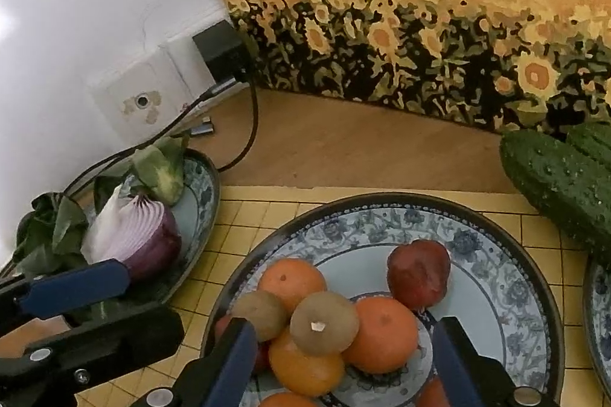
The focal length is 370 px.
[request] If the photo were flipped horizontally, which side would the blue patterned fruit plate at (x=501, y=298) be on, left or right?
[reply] left
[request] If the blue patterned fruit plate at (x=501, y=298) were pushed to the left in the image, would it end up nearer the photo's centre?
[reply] yes
